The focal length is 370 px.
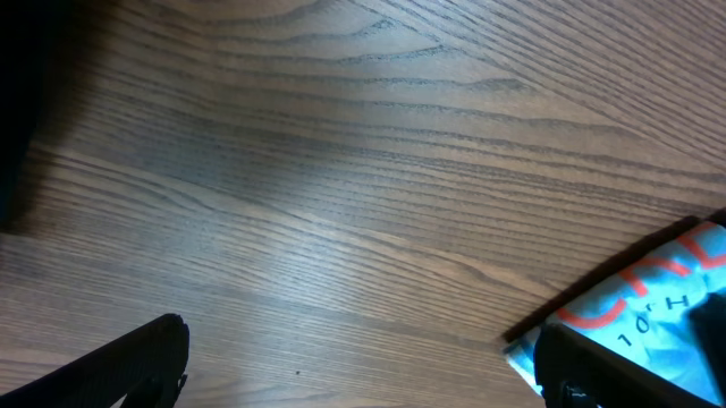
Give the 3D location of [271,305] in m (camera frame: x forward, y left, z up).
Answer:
(0.264, 0.066, -0.072)

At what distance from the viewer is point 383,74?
19.9 cm

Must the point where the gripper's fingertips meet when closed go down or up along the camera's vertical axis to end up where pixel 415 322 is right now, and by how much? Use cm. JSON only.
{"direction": "down", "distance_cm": 5.9}

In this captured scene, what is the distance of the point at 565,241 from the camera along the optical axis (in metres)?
0.269

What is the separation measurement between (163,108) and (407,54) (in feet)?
0.434

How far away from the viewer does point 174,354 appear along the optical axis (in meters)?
0.090

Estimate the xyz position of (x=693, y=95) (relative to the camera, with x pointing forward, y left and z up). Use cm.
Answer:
(22.6, -20.4, 6.8)

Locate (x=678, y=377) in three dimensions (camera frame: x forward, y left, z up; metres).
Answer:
(0.273, -0.235, -0.129)

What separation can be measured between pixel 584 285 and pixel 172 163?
1.015ft

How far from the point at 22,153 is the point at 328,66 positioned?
0.170 metres

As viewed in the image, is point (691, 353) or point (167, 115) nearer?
point (167, 115)

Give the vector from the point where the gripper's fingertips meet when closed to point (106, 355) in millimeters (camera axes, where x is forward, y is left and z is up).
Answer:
(-27, 47, 5)

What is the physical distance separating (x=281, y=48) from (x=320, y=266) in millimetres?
140

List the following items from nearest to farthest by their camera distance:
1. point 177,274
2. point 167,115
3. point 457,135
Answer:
point 167,115 → point 457,135 → point 177,274

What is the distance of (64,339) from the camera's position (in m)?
0.257

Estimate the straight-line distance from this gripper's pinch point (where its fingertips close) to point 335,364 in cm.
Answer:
22.8

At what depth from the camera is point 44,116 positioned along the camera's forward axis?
189 millimetres

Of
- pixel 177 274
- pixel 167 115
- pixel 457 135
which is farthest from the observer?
pixel 177 274

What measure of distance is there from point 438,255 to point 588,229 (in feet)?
0.366

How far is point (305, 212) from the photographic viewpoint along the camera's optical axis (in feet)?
0.762

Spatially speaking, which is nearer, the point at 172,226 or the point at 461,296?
the point at 172,226

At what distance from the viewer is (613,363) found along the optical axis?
6.9cm

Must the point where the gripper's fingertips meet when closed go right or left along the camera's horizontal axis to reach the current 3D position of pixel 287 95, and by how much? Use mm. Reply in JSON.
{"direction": "left", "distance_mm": 40}

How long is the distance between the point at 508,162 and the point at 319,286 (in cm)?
15.2

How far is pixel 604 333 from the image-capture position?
0.265m

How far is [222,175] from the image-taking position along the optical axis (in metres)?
0.215

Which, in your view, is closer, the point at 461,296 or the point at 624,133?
the point at 624,133
